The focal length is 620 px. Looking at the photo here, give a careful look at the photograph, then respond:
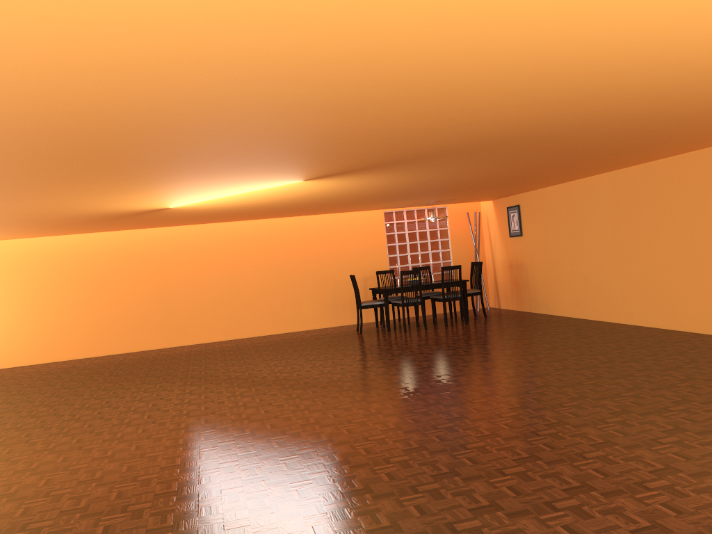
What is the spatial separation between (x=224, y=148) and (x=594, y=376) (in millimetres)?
3087

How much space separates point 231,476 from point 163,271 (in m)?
6.27

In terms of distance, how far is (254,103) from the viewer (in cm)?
254

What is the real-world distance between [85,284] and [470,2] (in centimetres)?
816

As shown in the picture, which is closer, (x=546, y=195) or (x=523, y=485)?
(x=523, y=485)

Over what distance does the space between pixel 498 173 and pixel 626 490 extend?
3.93 metres

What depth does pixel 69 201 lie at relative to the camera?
4.94 metres

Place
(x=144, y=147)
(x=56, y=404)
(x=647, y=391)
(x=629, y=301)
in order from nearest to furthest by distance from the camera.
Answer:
(x=144, y=147) < (x=647, y=391) < (x=56, y=404) < (x=629, y=301)

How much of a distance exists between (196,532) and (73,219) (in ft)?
15.5

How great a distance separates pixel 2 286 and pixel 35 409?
3.80 metres

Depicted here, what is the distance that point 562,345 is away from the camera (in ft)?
19.4

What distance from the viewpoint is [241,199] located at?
6.01 metres

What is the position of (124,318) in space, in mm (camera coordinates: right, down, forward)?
(-3298, 739, 8795)

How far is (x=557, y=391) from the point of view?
4.21 metres

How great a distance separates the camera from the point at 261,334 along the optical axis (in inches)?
365

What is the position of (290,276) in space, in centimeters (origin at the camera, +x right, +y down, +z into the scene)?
(-100, 14, 937)

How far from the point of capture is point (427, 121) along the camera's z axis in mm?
3218

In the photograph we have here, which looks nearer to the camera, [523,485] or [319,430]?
[523,485]

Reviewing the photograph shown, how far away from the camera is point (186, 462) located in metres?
3.43

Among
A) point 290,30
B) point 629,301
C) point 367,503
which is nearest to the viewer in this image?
point 290,30

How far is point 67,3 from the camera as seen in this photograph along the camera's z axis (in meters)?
1.47

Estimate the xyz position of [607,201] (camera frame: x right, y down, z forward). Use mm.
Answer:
(2853, -738, 6999)

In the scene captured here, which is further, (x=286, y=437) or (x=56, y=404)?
(x=56, y=404)
